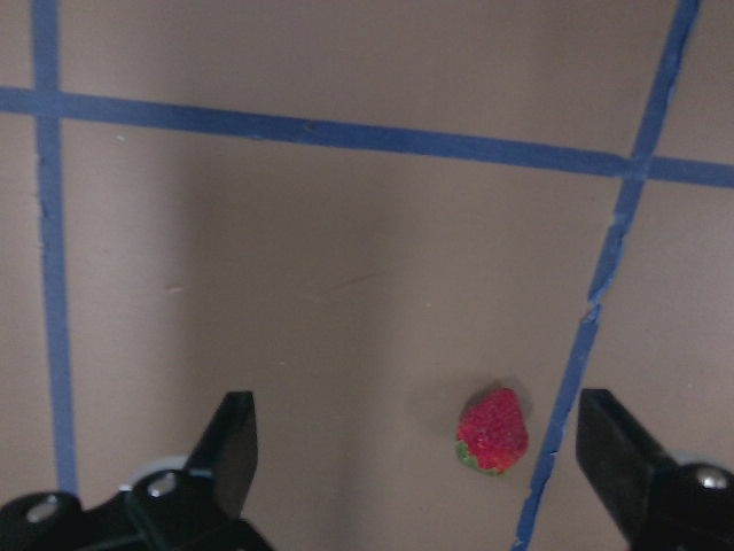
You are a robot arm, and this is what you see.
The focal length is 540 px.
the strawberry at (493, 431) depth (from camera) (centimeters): 23.9
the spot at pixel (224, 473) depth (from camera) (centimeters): 11.7
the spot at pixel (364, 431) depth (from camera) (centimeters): 26.2
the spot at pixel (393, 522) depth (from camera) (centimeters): 28.4
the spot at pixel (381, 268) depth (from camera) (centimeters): 23.2
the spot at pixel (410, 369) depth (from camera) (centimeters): 25.1
